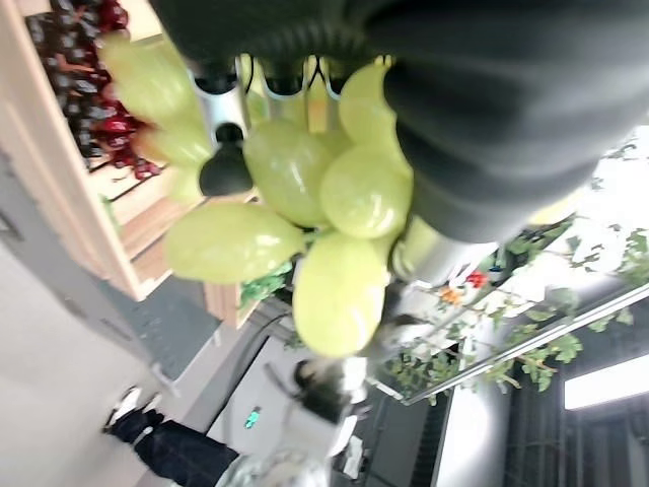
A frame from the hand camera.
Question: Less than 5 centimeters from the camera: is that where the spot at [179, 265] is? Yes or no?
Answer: No

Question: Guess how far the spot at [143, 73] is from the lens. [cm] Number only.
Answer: 16.3

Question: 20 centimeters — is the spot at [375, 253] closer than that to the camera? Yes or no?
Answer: Yes

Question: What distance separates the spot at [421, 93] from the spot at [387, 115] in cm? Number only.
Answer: 3.4

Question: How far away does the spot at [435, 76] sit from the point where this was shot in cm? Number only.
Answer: 5.2

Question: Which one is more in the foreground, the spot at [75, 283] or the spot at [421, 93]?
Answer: spot at [421, 93]

